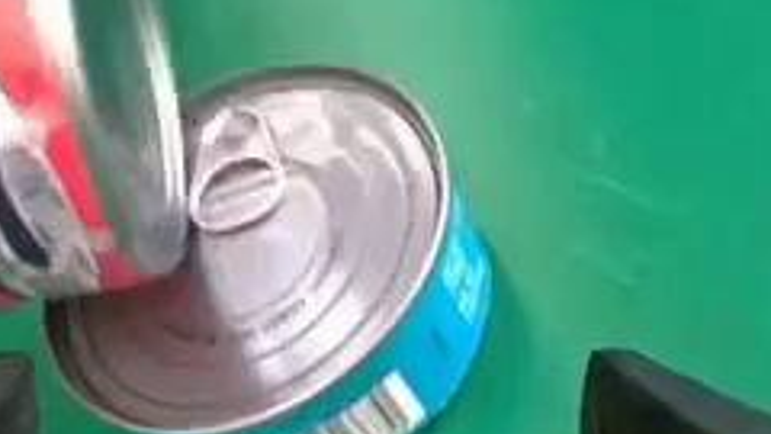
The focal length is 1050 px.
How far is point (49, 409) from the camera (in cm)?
24.0
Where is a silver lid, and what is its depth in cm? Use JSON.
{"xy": [306, 313], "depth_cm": 18.1}
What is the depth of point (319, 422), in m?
0.176
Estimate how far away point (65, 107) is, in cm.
15.0
